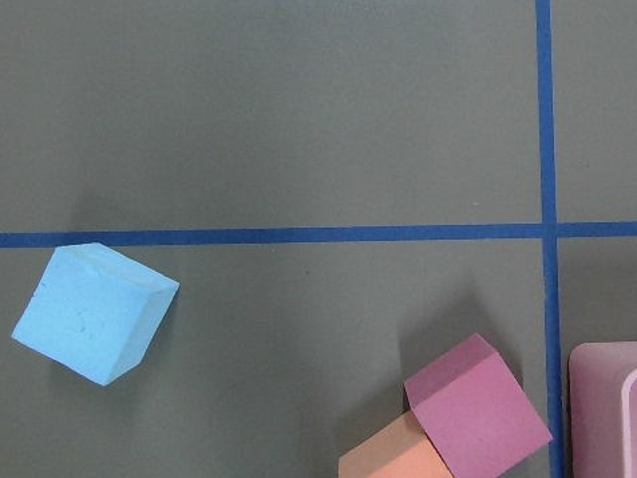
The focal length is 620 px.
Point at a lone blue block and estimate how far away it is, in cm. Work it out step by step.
Location: (95, 311)
Opposite edges: (38, 282), (152, 340)
Size in the image = sqrt((152 - 38)^2 + (340 - 282)^2) = 128 px
Physical size: about 7.8 cm
Distance from the camera = focal length * physical size / size in the image = 620 * 7.8 / 128 = 37.8 cm
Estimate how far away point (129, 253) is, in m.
0.42
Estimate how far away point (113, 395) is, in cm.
41.1
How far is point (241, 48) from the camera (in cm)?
42.4
